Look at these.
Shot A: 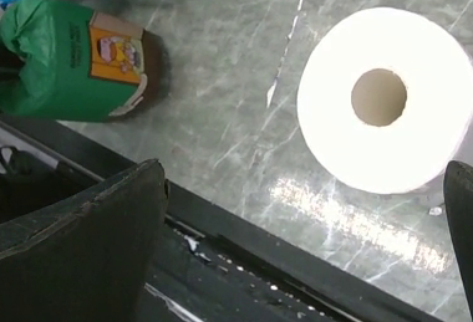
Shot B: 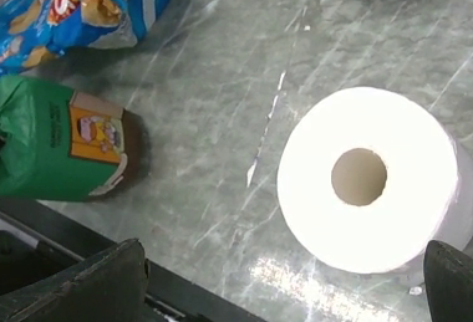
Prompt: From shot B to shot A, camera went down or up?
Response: down

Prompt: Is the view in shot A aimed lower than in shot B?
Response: yes

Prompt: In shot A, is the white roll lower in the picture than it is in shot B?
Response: no

